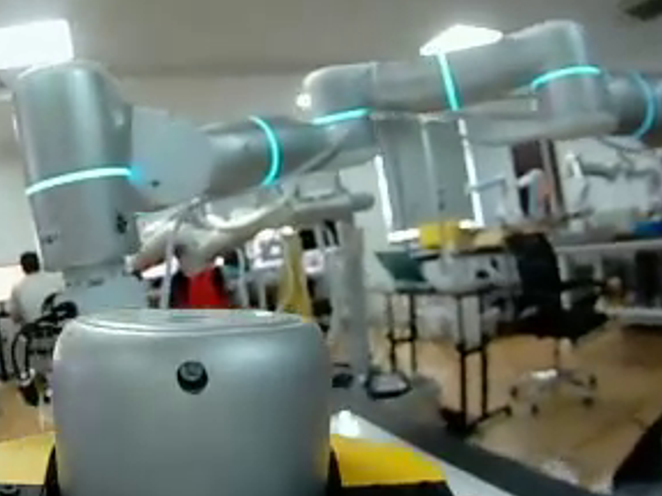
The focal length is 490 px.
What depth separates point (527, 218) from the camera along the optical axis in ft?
17.196

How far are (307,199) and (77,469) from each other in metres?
2.030

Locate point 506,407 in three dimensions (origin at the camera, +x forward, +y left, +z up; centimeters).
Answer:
(250.5, -101.2, -86.2)

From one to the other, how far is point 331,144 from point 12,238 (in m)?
4.394

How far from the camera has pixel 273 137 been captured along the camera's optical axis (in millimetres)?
667

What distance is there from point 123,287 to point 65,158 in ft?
0.416

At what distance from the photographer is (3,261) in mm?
3892

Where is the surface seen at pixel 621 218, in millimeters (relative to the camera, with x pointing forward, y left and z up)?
(3635, -2518, 217)

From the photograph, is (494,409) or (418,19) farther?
(418,19)

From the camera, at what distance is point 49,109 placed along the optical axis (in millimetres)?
352

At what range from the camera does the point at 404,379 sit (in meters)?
2.277

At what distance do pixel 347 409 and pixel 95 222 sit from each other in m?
0.533

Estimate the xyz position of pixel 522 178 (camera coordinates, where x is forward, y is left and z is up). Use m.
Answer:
(5.398, -2.280, 0.763)

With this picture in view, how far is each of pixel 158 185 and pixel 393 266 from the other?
233.4 cm

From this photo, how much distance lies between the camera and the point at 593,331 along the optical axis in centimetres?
229.0

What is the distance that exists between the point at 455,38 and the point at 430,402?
332.4cm

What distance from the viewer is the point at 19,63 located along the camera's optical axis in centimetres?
278.6

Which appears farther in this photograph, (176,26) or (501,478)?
(176,26)

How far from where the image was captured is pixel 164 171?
0.451 m

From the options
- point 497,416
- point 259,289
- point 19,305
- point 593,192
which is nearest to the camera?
point 497,416

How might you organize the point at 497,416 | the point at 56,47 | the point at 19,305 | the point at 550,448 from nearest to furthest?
1. the point at 550,448
2. the point at 497,416
3. the point at 56,47
4. the point at 19,305

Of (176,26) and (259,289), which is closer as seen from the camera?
(176,26)

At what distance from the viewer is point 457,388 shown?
2.764 meters
